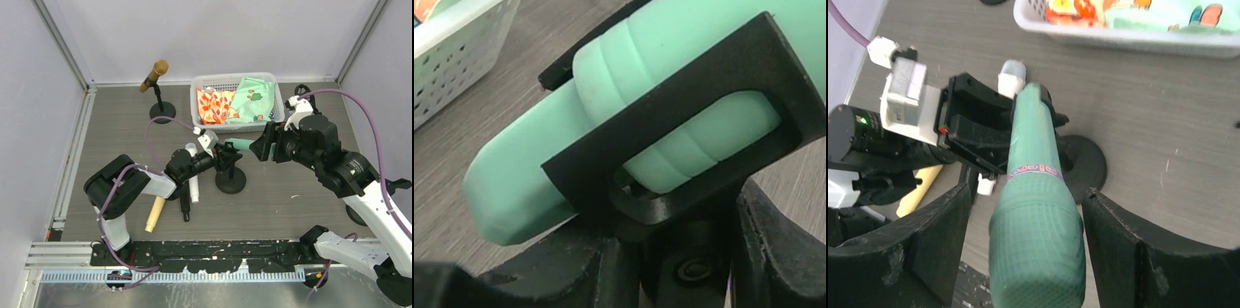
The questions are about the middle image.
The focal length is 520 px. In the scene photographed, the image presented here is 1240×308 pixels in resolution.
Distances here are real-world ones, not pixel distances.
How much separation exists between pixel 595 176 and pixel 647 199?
1.2 cm

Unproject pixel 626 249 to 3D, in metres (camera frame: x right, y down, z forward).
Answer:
(0.002, 0.018, 0.100)

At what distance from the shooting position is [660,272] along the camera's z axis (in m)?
0.110

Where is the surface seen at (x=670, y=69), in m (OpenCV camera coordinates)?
(0.008, -0.013, 0.079)

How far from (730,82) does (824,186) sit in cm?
32.1

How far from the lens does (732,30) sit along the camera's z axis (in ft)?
0.248

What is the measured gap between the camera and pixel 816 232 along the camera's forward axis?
0.337 m

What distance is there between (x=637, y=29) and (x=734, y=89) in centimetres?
1.8

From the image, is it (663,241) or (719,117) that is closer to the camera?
(719,117)

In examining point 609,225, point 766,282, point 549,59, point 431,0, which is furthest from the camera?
point 549,59

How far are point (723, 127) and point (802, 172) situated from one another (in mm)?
314

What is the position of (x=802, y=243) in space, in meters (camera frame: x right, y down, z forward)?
(0.032, 0.016, 0.088)

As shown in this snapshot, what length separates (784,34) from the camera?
0.074 m

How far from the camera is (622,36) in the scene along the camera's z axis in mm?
83

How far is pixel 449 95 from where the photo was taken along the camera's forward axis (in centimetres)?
34.8

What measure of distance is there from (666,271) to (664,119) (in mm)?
42

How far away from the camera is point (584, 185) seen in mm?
85

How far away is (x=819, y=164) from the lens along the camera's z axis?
0.381m

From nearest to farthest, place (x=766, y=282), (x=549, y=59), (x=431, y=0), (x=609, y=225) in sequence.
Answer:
(x=766, y=282)
(x=609, y=225)
(x=431, y=0)
(x=549, y=59)

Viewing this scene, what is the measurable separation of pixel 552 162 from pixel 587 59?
17mm

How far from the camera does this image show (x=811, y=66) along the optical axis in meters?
0.076

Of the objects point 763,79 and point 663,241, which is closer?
point 763,79

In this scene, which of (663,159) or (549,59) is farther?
(549,59)
